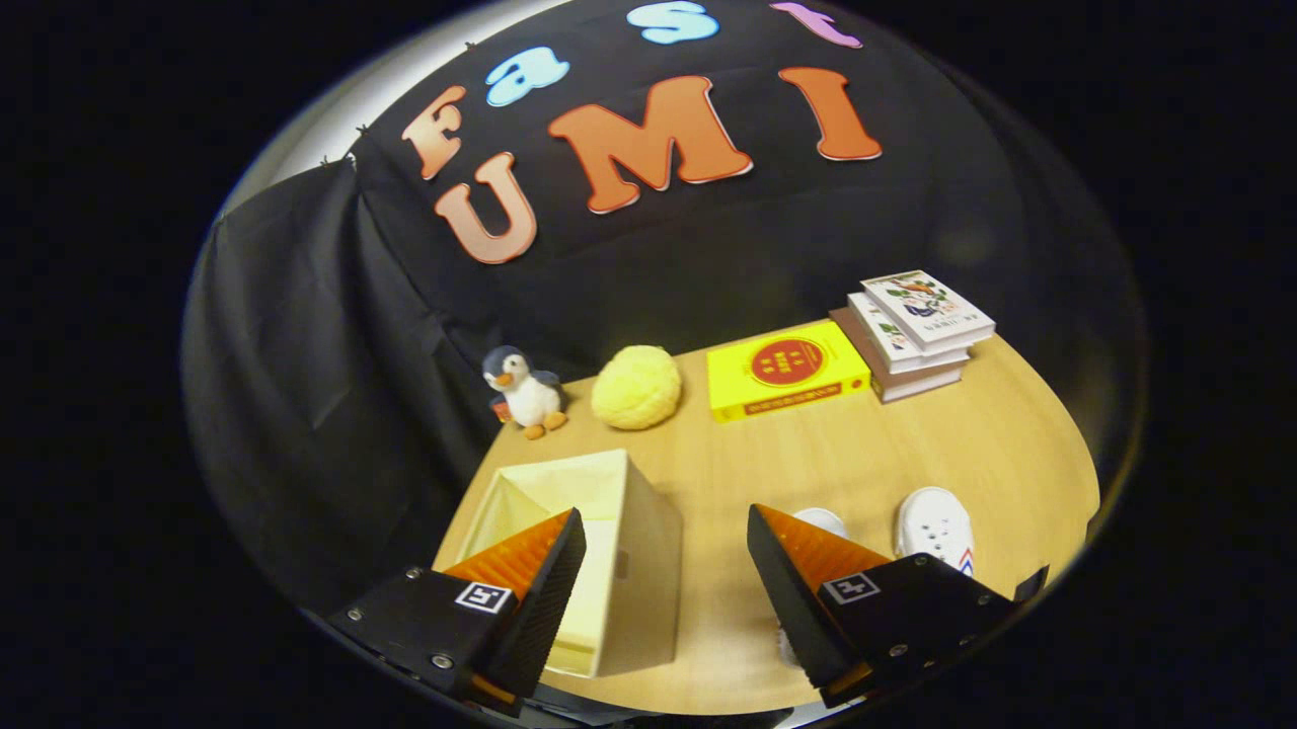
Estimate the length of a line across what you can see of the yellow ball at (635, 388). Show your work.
Real size ~ 15.2 cm
Opposite edges: (592, 388), (682, 388)
Size in pixels = 682 - 592 = 90 px
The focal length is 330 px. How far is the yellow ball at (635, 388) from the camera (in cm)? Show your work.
Distance from the camera = focal length * real size / size in pixels = 330 * 15.2 / 90 = 55.7 cm
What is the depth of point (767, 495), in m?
0.375
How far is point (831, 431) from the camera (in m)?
0.415
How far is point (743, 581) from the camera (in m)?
0.285
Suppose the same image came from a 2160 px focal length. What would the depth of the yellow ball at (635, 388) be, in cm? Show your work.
Distance from the camera = focal length * real size / size in pixels = 2160 * 15.2 / 90 = 364.8 cm
